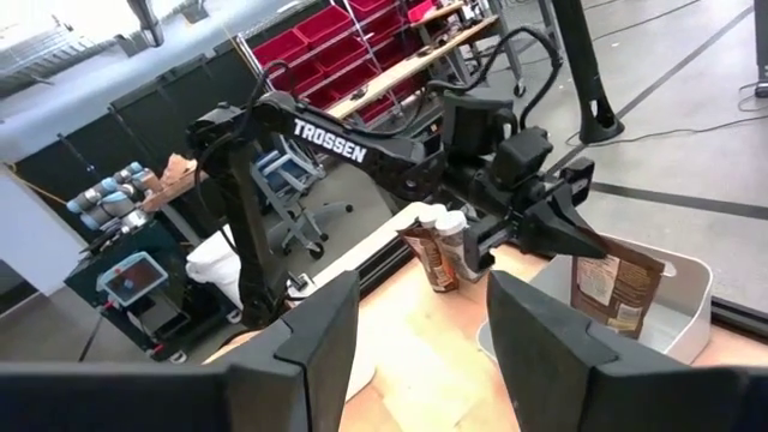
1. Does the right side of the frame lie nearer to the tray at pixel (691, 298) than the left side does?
Yes.
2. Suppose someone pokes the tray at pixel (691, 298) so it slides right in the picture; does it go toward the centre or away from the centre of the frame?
Away from the centre.
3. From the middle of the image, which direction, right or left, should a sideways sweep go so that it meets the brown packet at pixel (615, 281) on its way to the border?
Right.
